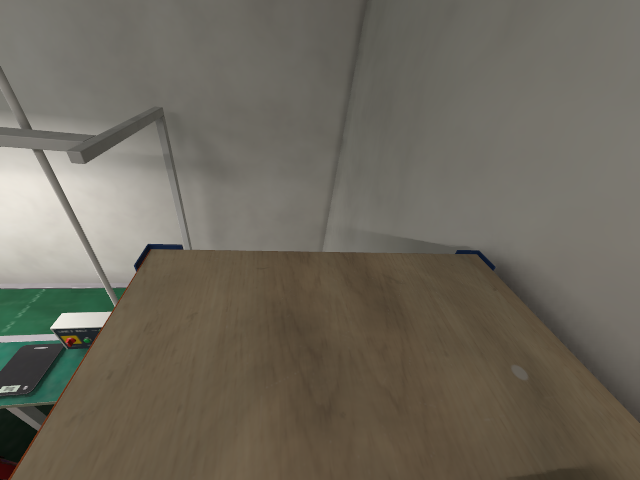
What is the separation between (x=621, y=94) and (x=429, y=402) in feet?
1.147

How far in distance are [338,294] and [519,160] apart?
1.046 feet

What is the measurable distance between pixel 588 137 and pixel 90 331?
5.198ft

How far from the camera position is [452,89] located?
0.494 metres

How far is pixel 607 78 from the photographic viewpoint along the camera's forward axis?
0.866ft

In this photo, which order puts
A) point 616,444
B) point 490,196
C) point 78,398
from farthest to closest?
point 490,196
point 616,444
point 78,398

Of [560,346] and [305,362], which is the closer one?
[305,362]

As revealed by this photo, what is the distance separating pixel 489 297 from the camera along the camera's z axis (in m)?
0.308

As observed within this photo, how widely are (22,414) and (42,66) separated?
58.06 inches

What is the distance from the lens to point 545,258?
0.319 m

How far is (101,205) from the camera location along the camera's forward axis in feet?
4.305

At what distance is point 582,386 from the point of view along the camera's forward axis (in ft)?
0.754

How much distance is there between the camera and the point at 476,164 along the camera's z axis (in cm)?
43.1

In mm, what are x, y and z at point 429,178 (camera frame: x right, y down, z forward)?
(240, -135, 559)

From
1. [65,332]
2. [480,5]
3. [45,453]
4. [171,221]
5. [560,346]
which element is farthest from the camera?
[171,221]

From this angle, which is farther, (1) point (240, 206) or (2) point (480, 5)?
(1) point (240, 206)

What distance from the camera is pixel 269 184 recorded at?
1.368 m

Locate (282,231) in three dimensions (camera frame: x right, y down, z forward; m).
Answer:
(-0.230, -0.052, 1.562)

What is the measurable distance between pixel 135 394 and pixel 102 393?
22 mm

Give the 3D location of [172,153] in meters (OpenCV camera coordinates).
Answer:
(-0.699, -0.410, 1.209)

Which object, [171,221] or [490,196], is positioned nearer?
[490,196]

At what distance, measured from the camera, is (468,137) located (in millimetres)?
450

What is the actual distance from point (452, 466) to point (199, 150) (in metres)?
1.368
